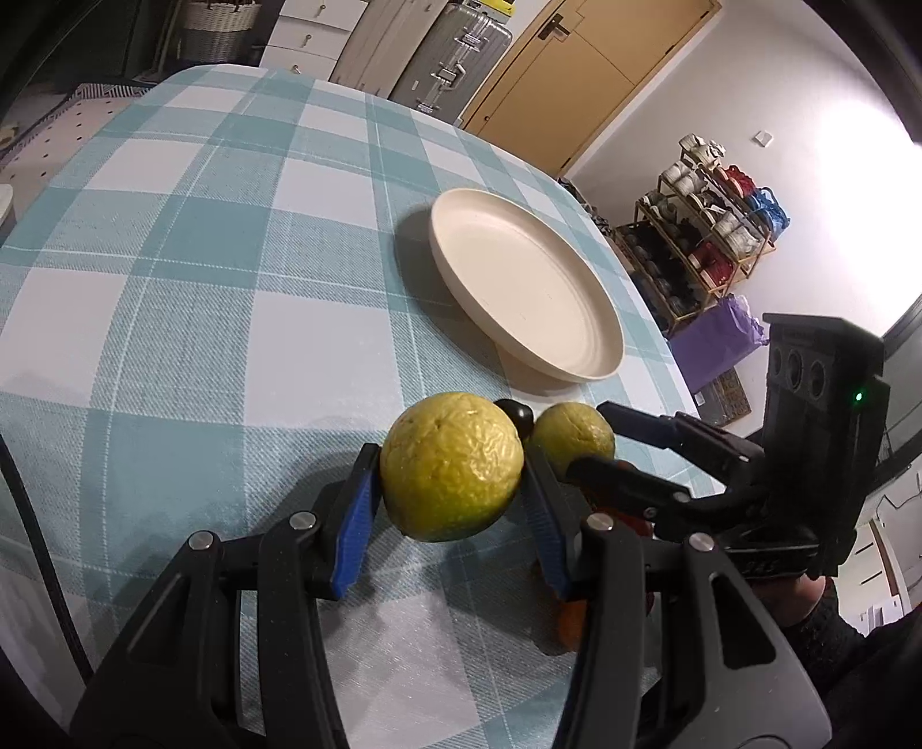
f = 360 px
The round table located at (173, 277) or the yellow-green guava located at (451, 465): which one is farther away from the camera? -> round table
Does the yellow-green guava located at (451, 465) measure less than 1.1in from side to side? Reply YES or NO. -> NO
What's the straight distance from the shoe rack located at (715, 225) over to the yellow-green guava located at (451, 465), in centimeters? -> 176.2
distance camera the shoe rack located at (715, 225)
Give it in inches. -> 47.5
